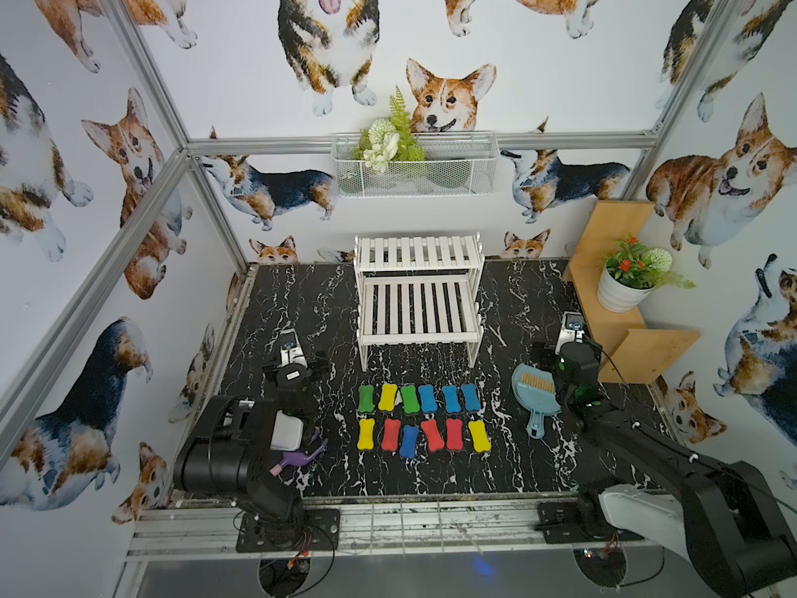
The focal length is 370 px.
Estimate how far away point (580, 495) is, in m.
0.69
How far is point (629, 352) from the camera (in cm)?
85.1
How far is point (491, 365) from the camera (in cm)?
100.1
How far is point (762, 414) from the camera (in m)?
0.71
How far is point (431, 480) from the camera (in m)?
0.82
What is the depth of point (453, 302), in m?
0.97
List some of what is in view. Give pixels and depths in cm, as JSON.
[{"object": "green potted plant", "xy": [629, 262], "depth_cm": 91.3}, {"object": "white wooden two-tier shelf", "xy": [423, 291], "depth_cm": 99.7}, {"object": "wooden corner shelf", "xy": [626, 352], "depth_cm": 85.2}, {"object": "white plant pot", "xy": [616, 296], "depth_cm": 96.3}]
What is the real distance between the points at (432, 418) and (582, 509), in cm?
35.4
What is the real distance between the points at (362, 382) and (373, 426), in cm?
13.0
